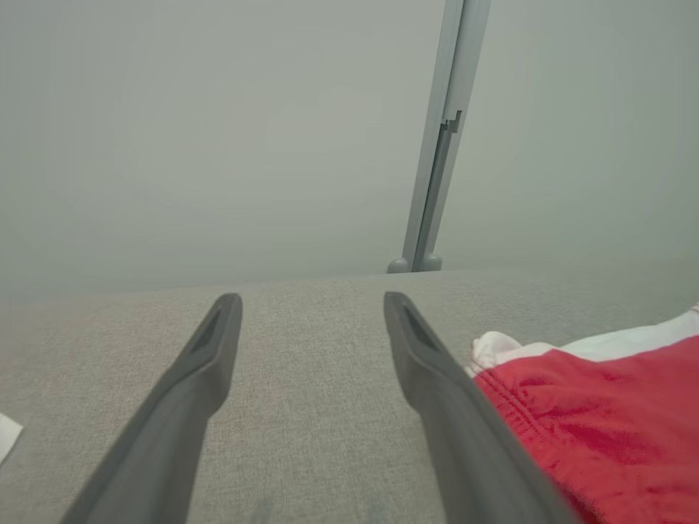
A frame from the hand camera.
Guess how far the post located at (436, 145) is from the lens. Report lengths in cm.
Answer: roughly 63.1 centimetres
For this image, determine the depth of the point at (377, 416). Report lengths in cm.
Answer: roughly 20.0 centimetres
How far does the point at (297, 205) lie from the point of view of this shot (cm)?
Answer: roughly 59.5 centimetres
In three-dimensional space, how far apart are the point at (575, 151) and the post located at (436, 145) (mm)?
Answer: roughly 284 millimetres
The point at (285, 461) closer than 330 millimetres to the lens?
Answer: yes
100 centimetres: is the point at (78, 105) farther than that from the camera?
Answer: no
